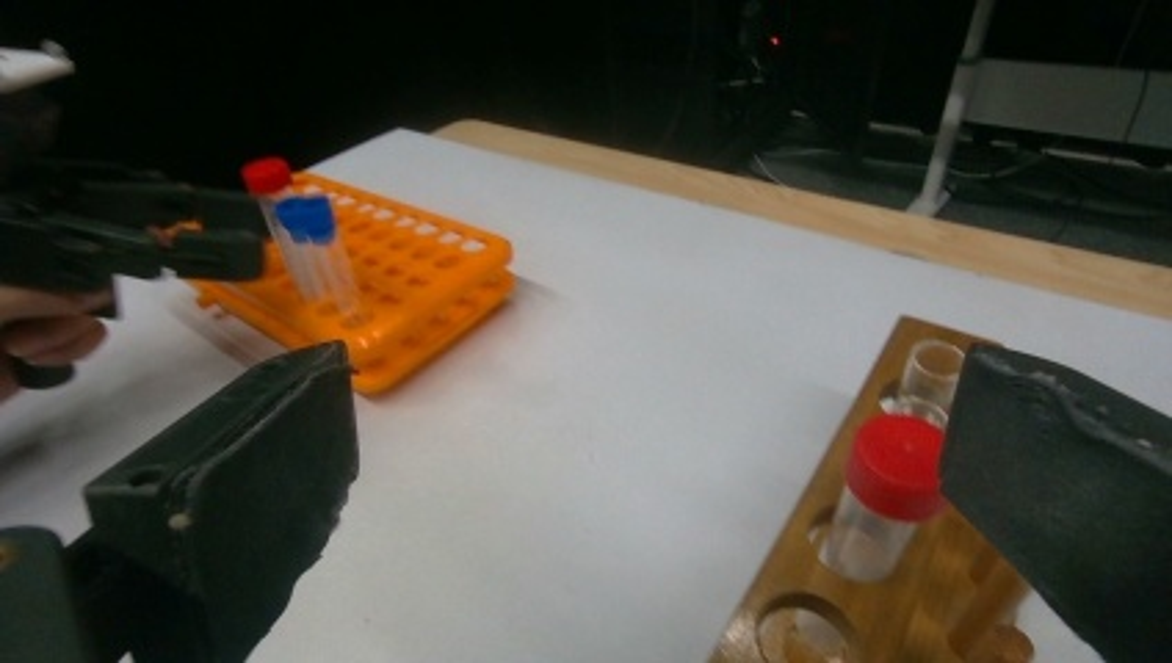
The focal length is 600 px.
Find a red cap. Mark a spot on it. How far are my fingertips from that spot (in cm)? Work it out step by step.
Where the fingertips would meet: pixel (632, 365), depth ~ 11.2 cm
Red cap: pixel (894, 465), depth ~ 12.1 cm
Forward = object depth - fingertip depth = 12.1 - 11.2 = 0.9 cm
Right of the fingertips ~ 5.4 cm
Down from the fingertips ~ 2.1 cm
Straight-line distance = sqrt(forward**2 + right**2 + down**2) = sqrt(0.9**2 + 5.4**2 + 2.1**2) = 5.9 cm
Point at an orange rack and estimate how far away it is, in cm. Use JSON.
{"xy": [432, 280], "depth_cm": 35.1}
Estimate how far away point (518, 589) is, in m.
0.246
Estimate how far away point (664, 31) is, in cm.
147.5
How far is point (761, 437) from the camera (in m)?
0.295
